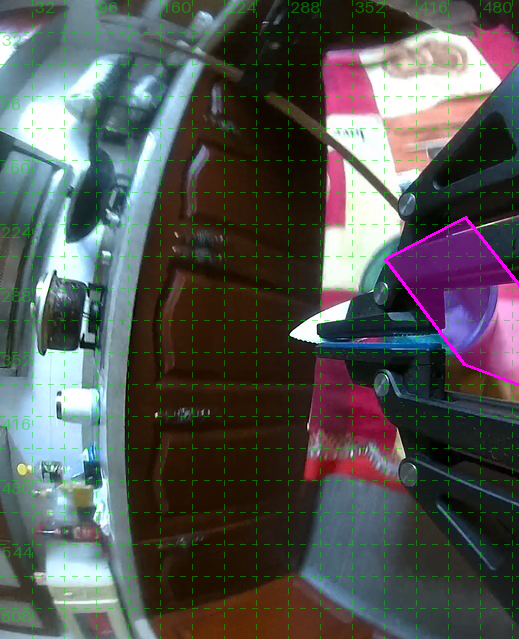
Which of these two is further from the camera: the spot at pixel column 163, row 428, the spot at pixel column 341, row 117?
The spot at pixel column 163, row 428
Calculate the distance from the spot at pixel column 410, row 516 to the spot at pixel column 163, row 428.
81.0 cm
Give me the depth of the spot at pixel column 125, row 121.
96.0 cm
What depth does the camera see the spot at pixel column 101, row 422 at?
60.3 cm
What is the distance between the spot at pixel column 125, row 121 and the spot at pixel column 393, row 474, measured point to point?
149.9 cm
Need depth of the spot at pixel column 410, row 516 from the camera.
66.6 cm
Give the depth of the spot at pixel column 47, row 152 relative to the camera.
79.7 cm
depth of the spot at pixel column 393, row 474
31.4 cm
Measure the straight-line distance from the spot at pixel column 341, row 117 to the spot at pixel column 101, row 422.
84.3 cm
